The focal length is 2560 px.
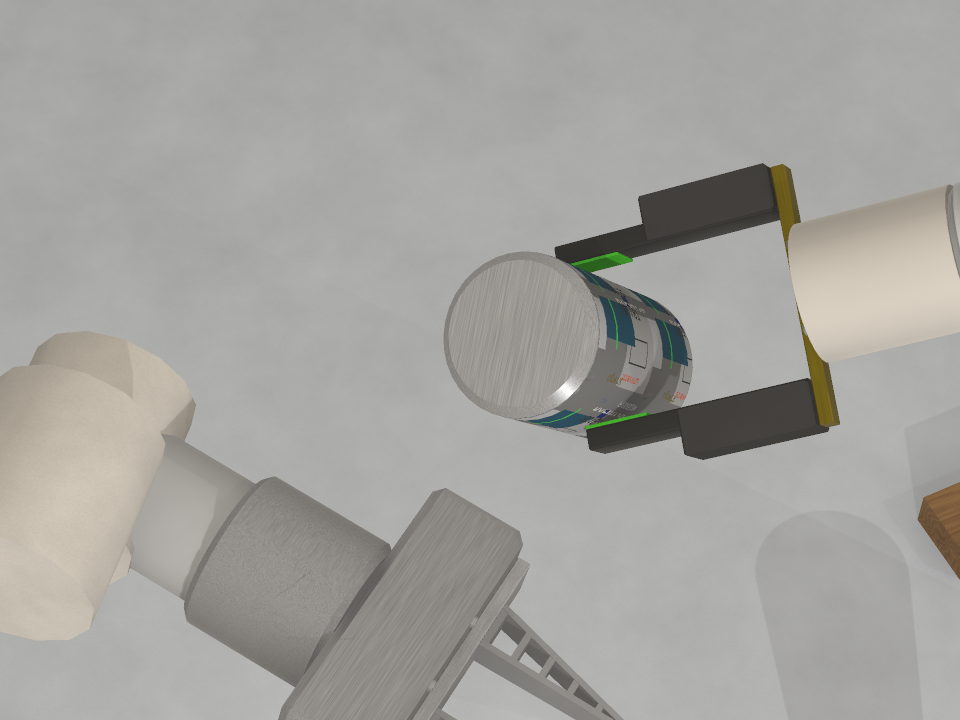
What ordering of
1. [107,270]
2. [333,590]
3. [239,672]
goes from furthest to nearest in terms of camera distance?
[107,270] > [239,672] > [333,590]

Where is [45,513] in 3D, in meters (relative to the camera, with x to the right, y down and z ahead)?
(-0.157, 0.055, 0.923)

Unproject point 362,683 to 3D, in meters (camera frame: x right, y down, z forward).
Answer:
(-0.045, 0.124, 0.982)

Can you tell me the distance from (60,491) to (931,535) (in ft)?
1.835

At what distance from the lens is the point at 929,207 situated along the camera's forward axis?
980 mm

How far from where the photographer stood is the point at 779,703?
4.177ft

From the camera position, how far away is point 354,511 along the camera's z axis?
1.339 m

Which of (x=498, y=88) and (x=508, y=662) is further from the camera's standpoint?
(x=498, y=88)

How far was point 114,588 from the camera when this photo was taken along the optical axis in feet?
4.292

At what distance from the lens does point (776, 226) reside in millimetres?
1460

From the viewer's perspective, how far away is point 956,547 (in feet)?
4.291

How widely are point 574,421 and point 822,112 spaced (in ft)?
1.779

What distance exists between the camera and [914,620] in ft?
4.276

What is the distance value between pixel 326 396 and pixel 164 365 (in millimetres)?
345

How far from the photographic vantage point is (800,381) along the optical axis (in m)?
1.004

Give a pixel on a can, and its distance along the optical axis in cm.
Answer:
[562, 345], 99.2 cm

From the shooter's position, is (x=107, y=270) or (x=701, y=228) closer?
(x=701, y=228)
